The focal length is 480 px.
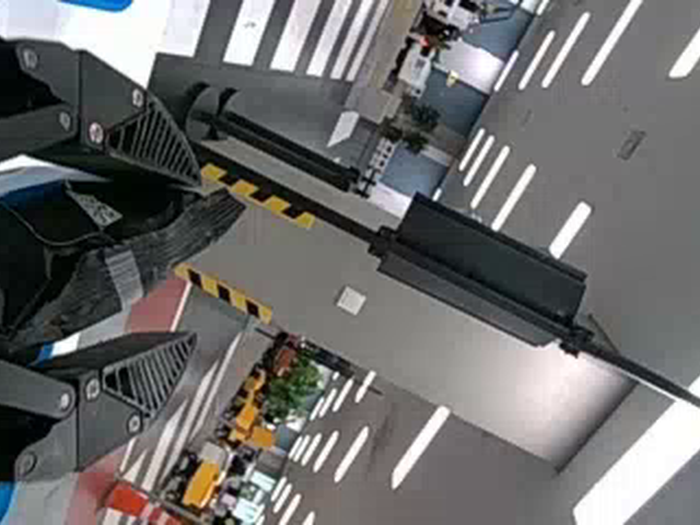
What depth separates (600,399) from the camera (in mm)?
2436

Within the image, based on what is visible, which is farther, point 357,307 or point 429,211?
point 357,307

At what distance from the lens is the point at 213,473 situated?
816.8cm

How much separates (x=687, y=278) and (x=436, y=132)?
355.18 inches

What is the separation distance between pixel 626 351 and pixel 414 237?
170.0cm

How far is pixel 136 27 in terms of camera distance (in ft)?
1.59

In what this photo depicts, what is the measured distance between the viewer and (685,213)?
2682 mm

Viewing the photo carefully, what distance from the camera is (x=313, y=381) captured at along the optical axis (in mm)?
10191

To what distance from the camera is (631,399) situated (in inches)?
93.64

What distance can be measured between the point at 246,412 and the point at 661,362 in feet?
27.74

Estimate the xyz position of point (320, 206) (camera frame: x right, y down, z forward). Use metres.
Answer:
(-0.103, -0.196, 1.667)

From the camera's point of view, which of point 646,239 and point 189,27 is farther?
point 646,239

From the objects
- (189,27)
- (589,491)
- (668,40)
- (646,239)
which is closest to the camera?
(189,27)

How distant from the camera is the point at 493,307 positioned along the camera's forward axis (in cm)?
165.6

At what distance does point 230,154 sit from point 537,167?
4534mm

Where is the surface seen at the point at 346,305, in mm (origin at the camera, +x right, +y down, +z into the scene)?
(-17, 225, 2500)

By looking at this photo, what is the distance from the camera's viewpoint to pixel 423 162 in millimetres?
11107
